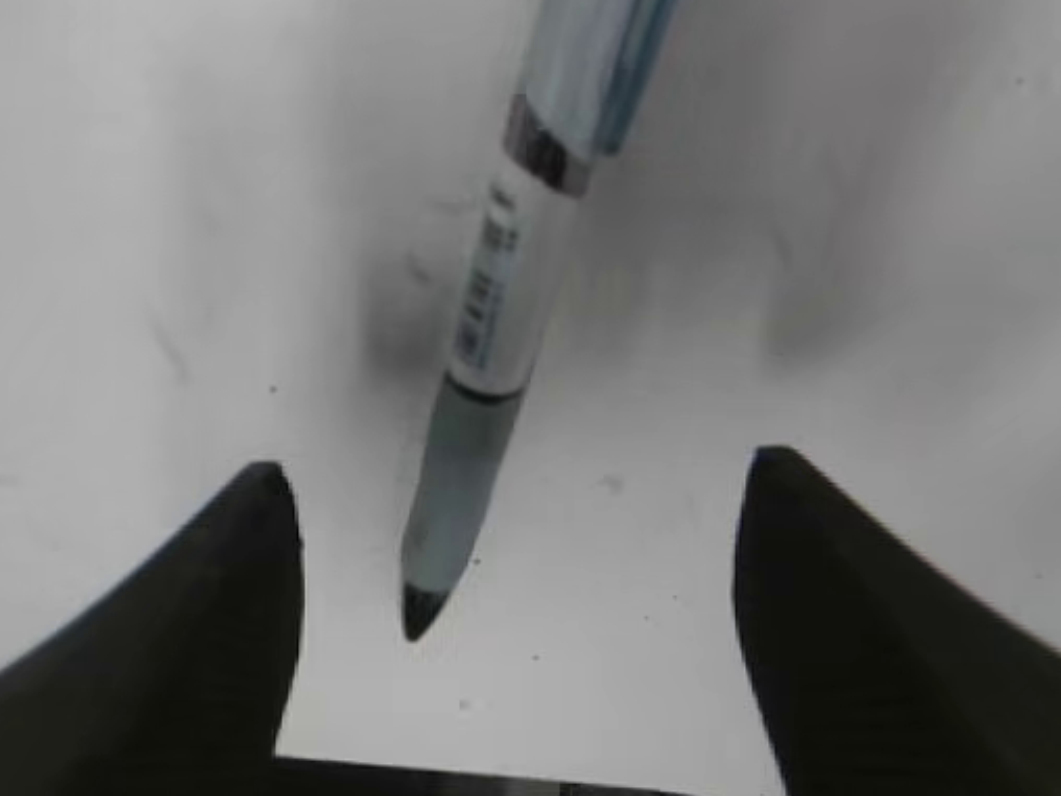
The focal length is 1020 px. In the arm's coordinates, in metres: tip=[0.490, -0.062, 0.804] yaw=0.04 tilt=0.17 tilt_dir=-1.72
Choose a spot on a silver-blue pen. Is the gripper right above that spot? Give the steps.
Silver-blue pen: at (527, 260)
Where the gripper would land: (523, 408)
Gap right in the image ≈ 0.000 m
Gap up in the image ≈ 0.025 m
Image right, in the arm's axes = (cos(yaw), sin(yaw)) = (cos(0.04), sin(0.04)) = (0.999, 0.040)
Image up, in the arm's axes = (-sin(yaw), cos(yaw)) = (-0.040, 0.999)
Move = gap right × image right + gap up × image up = 0.000 × (0.999, 0.040) + 0.025 × (-0.040, 0.999) = (-0.001, 0.025) m
Goal = tip + move = (0.490, -0.062) + (-0.001, 0.025) = (0.489, -0.037) m
Length of the move = √((-0.001)² + 0.025²) = 0.025 m
Lined up (within 0.02 m)? 0.025 ≥ 0.02, so no
